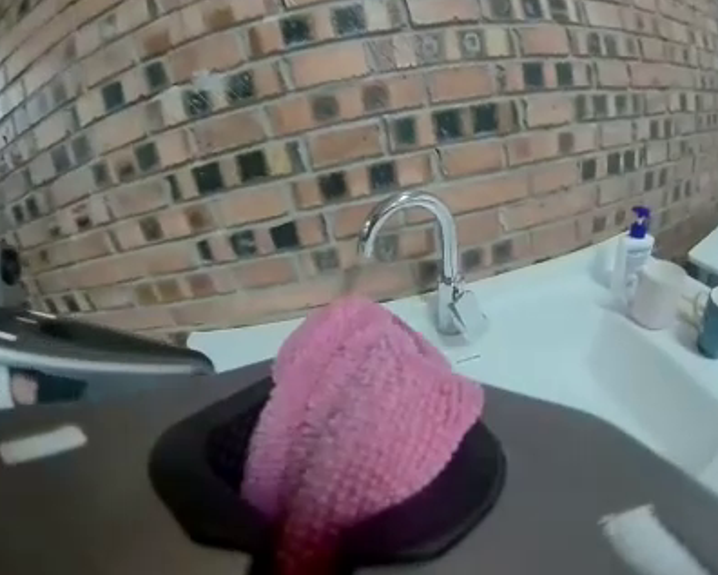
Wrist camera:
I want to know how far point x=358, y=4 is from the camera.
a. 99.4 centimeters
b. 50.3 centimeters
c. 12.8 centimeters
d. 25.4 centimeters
d. 25.4 centimeters
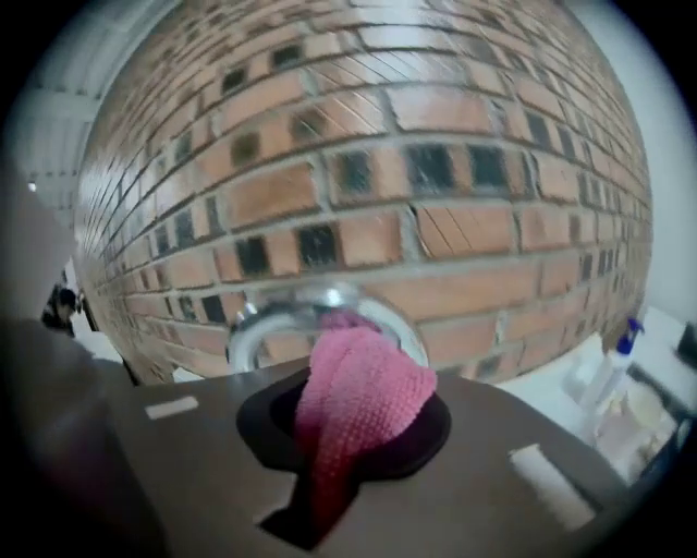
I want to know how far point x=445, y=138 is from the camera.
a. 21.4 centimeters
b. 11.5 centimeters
b. 11.5 centimeters
